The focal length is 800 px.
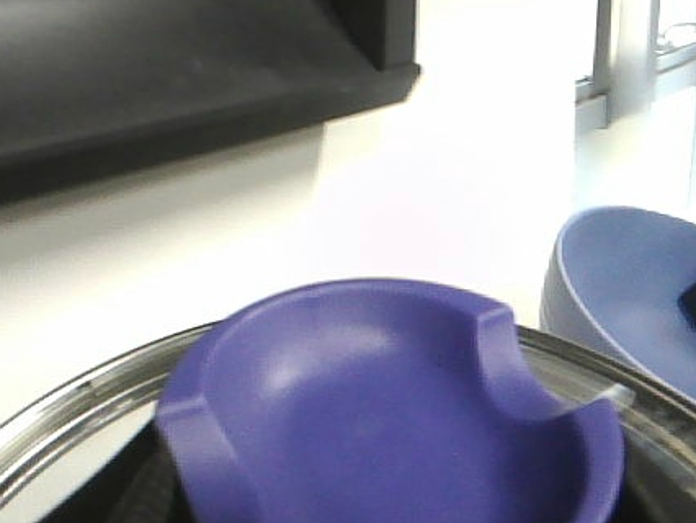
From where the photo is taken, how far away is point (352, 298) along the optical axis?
0.129 meters

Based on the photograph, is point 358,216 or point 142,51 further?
point 358,216

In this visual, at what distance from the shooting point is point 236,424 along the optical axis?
111 mm

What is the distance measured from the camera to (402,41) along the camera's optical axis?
1.511 ft

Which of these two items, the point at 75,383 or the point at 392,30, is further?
the point at 392,30

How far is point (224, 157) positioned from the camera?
0.467 m

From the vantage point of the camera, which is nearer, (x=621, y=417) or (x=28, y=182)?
(x=621, y=417)

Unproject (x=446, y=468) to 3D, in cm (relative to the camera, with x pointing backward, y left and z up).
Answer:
(-11.1, -1.4, -2.8)

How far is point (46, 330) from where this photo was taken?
398 mm

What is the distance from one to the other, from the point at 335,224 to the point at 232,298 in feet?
0.328

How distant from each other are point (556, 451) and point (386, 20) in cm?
37.4

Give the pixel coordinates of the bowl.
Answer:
(680,386)

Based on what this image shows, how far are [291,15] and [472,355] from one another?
0.349 metres

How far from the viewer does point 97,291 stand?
1.368 feet

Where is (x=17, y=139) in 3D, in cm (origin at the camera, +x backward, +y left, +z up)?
(-30.7, 12.3, 4.5)

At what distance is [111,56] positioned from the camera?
35.0 cm

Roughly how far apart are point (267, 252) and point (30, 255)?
156 millimetres

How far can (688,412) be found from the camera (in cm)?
17.2

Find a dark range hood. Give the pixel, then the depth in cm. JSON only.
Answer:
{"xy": [110, 41], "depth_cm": 35.2}

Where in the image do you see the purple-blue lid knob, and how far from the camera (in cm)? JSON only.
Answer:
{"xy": [394, 450], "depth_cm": 11.4}
